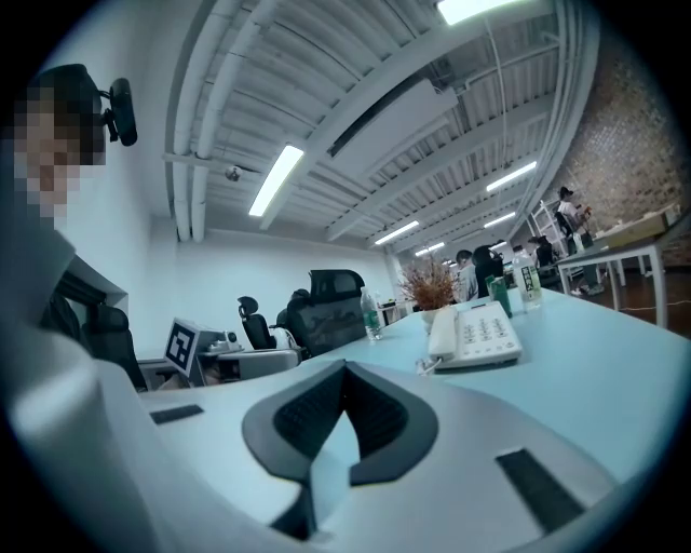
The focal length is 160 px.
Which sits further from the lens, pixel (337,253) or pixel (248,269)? pixel (337,253)
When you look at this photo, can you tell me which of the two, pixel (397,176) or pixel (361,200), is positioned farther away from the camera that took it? pixel (361,200)
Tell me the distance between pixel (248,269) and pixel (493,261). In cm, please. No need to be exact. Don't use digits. three hundred thirty-three centimetres
